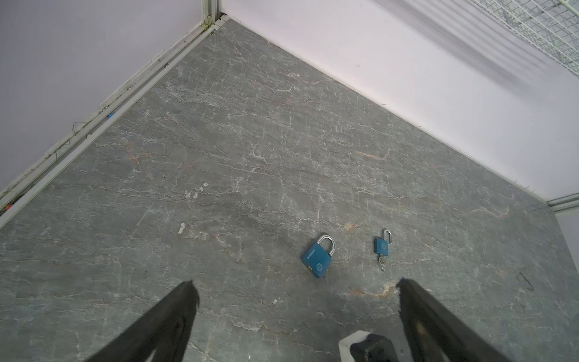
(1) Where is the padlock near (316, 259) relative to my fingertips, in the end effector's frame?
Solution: Right by 3.9 cm / down by 15.7 cm / forward by 16.6 cm
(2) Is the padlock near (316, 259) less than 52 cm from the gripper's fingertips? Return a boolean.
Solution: True
